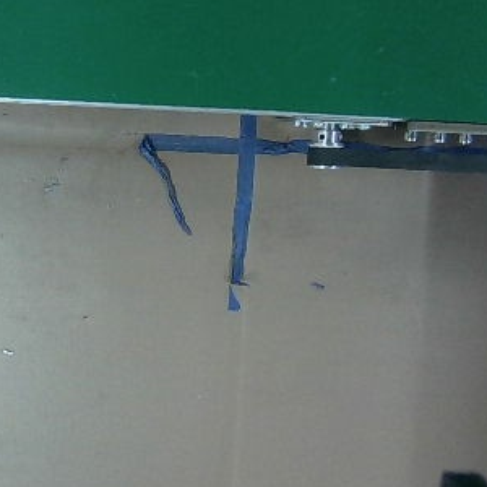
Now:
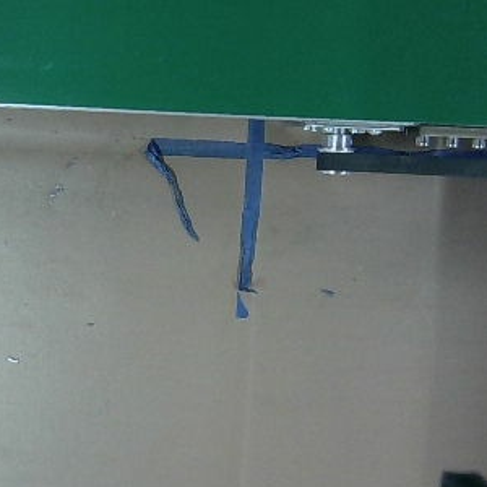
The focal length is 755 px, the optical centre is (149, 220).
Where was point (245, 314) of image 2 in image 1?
[237, 306]
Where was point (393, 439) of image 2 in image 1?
[382, 430]
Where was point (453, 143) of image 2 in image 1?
[440, 138]
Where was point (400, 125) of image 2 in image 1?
[389, 121]
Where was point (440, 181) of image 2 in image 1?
[428, 176]
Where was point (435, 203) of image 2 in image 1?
[424, 198]
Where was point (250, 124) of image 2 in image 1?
[243, 119]
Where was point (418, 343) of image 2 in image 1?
[406, 336]
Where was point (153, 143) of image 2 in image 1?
[147, 139]
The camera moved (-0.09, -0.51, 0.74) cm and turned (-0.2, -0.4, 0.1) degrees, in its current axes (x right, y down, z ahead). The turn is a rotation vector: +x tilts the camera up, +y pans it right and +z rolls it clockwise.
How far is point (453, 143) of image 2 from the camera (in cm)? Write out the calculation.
In image 1: (440, 138)
Lens distortion: small
With the camera's turn undone = (440, 138) rotated by (0.2, 0.4, -0.1) degrees = (446, 135)
Parallax in y = 135 - 143 = -8 px, too small to triangulate
Estimated depth ≈ 38.6 cm
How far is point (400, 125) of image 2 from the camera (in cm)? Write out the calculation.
In image 1: (389, 121)
Lens distortion: small
With the camera's turn undone = (389, 121) rotated by (0.2, 0.4, -0.1) degrees = (395, 118)
Parallax in y = 118 - 125 = -7 px, too small to triangulate
Estimated depth ≈ 38.1 cm
